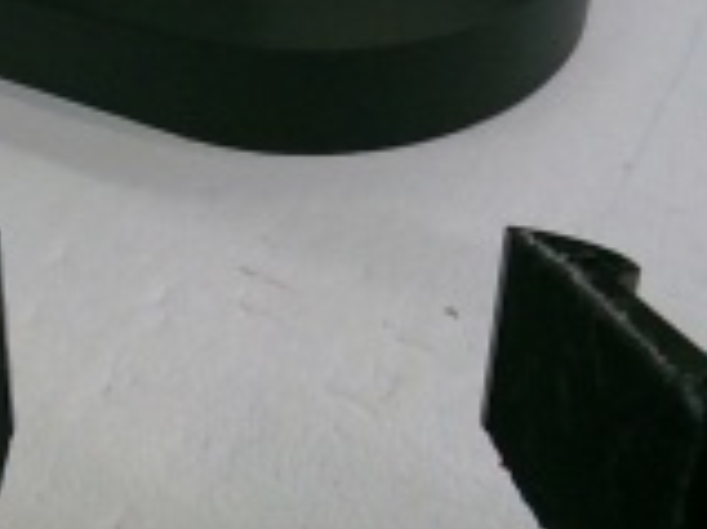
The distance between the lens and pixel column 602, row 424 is 0.096 m.
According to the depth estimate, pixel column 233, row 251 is 0.220 m from the camera.
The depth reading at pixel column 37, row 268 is 0.212 m.
